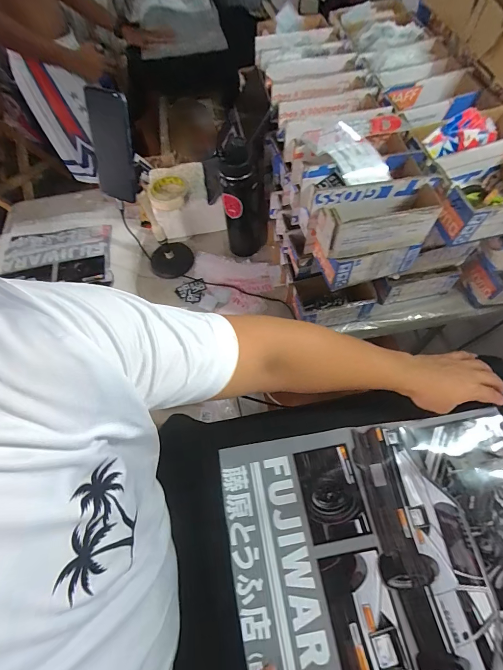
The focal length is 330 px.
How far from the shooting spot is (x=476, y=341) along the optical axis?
79.4 centimetres

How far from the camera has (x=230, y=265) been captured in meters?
0.84

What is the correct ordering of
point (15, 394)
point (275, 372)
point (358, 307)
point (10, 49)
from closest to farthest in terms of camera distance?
point (15, 394)
point (275, 372)
point (358, 307)
point (10, 49)

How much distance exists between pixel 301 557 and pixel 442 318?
1.911 feet

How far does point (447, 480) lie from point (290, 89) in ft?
2.38

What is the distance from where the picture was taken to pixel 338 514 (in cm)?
44.4

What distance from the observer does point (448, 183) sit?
1.600 feet

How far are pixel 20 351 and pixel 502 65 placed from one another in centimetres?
82.5

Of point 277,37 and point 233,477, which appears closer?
point 233,477

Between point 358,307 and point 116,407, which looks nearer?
point 116,407

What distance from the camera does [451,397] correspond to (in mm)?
442

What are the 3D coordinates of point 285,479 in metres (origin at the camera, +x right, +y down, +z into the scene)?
(0.049, 0.206, 0.470)

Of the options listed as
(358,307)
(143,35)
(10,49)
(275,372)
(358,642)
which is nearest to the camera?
(275,372)

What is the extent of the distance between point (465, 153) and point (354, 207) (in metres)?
0.20

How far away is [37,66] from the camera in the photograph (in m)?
1.10

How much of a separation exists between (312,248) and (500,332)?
501 millimetres

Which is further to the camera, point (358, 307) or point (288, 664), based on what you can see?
point (358, 307)

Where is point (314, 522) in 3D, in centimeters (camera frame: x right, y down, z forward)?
(8.5, 25.2, 44.2)

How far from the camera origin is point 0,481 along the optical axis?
168 mm

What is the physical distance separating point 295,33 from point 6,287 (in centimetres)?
83.7

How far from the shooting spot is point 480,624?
38.6 cm

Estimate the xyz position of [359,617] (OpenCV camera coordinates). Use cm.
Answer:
(13.0, 33.9, 39.4)

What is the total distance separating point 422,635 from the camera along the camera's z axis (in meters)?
0.38
